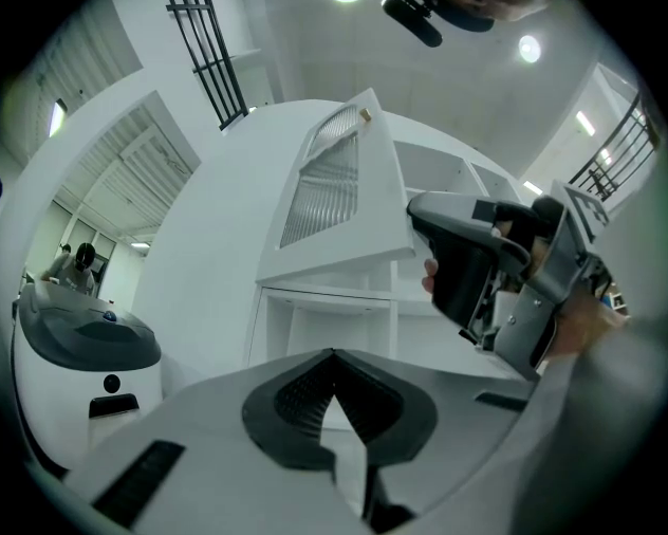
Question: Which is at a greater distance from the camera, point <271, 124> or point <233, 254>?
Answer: Point <271, 124>.

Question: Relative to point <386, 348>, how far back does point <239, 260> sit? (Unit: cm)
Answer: 36.0 cm.

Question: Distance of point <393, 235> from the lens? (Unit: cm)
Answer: 14.2 cm.

